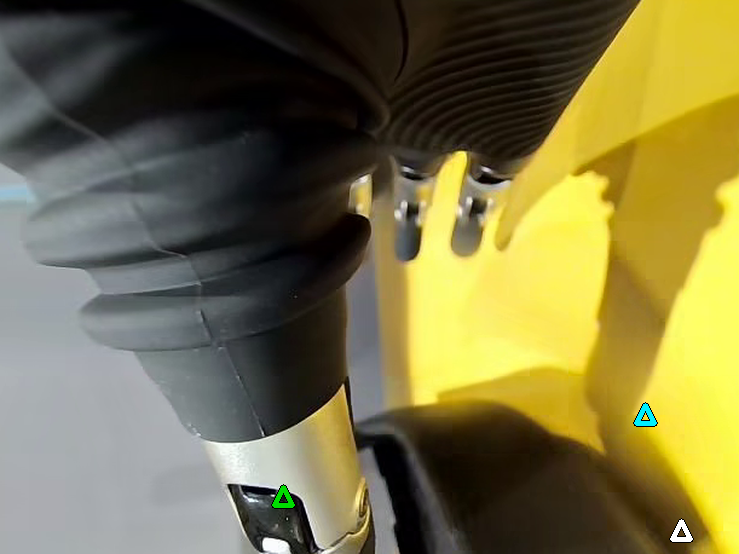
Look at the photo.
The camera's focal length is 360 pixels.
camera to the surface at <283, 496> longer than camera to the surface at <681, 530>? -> Nope.
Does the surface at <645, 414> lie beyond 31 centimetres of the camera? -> Nope.
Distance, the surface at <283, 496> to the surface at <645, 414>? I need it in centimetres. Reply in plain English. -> 15.0 centimetres or so.
